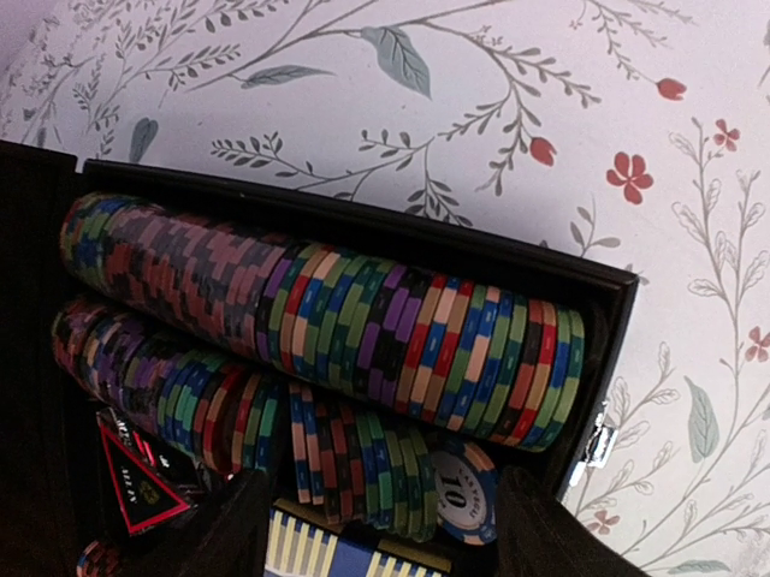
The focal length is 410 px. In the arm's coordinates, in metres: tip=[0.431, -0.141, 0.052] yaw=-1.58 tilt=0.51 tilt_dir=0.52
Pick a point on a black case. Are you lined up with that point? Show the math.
Black case: pixel (49, 444)
Going straight down, the gripper lands at: (383, 490)
Error right in the image ~ -0.174 m
Error up in the image ~ -0.029 m (as if seen from straight overhead; perspective puts the point's pixel above the landing spot)
Image right, in the arm's axes = (cos(yaw), sin(yaw)) = (cos(-1.58), sin(-1.58)) = (-0.009, -1.000)
Image up, in the arm's axes = (-sin(yaw), cos(yaw)) = (1.000, -0.009)
Move = error right * image right + error up * image up = -0.174 * (-0.009, -1.000) + (-0.029) * (1.000, -0.009) = (-0.027, 0.174) m
Target = tip + move = (0.431, -0.141) + (-0.027, 0.174) = (0.404, 0.033) m
Length of the move = sqrt((-0.027)**2 + 0.174**2) = 0.176 m
Lined up (within 0.02 m)? 0.176 >= 0.02, so no
